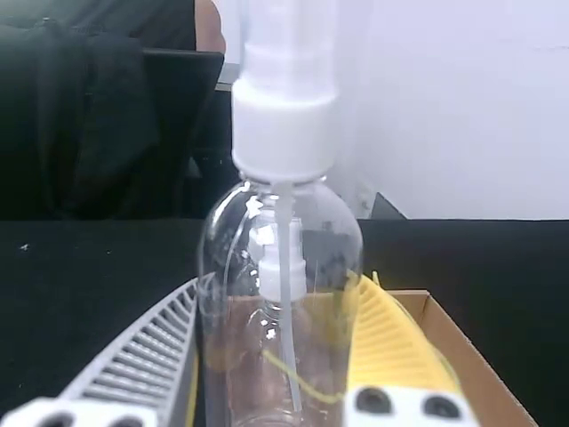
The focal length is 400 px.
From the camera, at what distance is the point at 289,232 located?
0.091 metres

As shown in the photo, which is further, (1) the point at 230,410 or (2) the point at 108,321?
(2) the point at 108,321

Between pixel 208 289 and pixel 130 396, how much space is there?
3.0cm

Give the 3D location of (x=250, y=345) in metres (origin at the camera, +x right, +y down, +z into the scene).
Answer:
(-0.006, 0.034, 0.099)

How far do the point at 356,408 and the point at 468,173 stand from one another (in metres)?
1.139

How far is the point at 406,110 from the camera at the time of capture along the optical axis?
1.343m

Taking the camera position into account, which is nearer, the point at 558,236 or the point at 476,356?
the point at 476,356

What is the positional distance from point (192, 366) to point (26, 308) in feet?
0.923

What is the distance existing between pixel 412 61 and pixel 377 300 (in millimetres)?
1360

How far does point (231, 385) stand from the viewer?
105 millimetres

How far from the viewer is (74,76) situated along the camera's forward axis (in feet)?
1.756

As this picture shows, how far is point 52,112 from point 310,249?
0.553 metres

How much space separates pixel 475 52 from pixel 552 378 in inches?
38.15

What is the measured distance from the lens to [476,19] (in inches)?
41.17

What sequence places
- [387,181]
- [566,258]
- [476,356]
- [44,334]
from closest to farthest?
[476,356]
[44,334]
[566,258]
[387,181]

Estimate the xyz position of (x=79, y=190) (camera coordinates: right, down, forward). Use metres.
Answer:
(-0.279, -0.025, 0.582)

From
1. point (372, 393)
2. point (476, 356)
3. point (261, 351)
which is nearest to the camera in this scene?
point (372, 393)

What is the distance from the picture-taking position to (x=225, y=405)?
0.353ft

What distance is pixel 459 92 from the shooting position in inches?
43.96

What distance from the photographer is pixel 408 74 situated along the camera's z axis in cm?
132.9

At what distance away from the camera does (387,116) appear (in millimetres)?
1455

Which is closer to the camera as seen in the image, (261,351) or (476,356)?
(261,351)

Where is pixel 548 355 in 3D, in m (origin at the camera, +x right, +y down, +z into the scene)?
(0.226, 0.121, 0.332)
